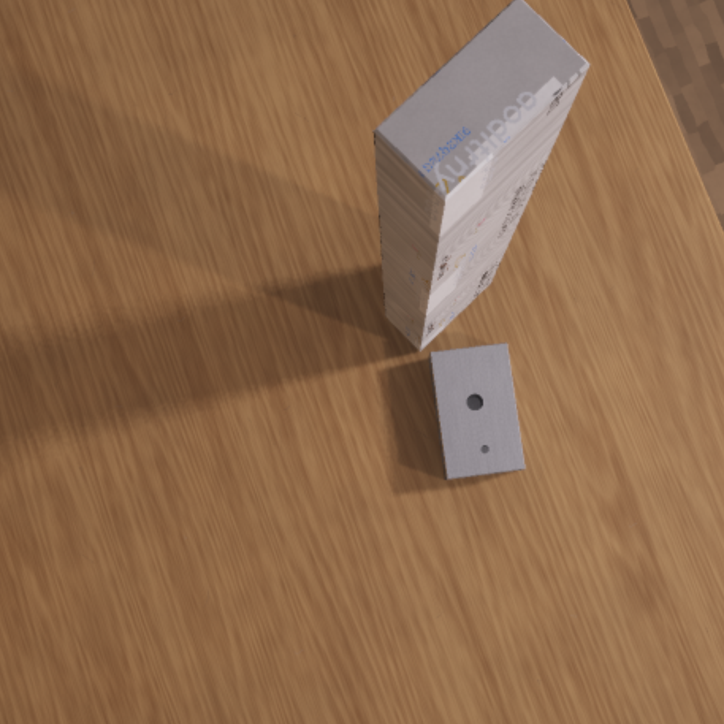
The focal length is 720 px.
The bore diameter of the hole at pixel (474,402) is 0.009m.
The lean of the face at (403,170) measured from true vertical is 1°.
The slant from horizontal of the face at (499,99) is 0°.
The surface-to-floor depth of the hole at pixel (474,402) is 0.011m.
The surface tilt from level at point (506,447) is 0°.
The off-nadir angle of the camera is 11°.
